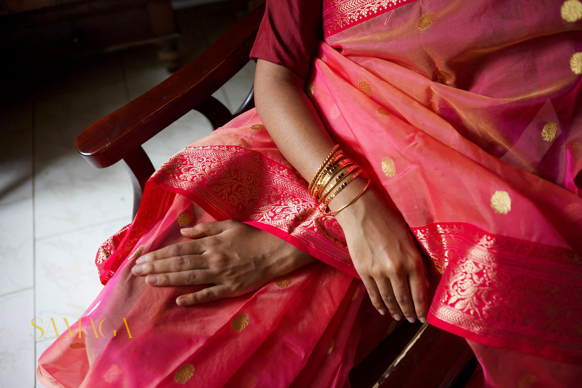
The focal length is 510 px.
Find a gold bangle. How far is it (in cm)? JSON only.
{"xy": [323, 164], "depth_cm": 56.1}
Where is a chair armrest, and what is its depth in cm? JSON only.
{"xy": [170, 97], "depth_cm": 61.6}
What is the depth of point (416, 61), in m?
0.54
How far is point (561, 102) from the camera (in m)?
0.50
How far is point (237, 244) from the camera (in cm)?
55.4
